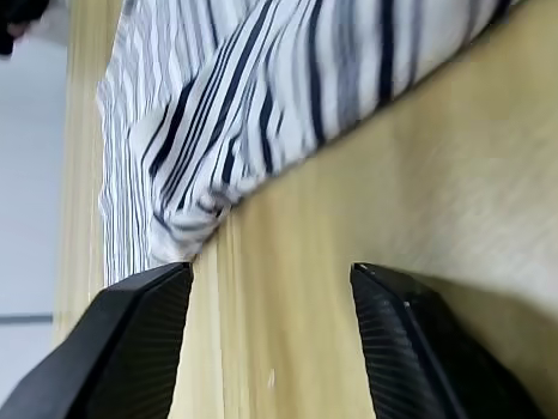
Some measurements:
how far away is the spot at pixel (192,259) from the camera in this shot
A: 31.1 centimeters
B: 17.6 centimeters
B: 17.6 centimeters

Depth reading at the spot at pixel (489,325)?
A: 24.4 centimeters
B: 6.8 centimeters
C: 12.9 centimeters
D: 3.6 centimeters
B: 6.8 centimeters

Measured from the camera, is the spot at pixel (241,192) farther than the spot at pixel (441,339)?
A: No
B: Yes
B: Yes

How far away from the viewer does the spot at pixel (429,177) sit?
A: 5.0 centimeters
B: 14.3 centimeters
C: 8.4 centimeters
C: 8.4 centimeters

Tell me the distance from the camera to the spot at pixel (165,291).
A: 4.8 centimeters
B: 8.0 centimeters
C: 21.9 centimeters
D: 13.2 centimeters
B: 8.0 centimeters

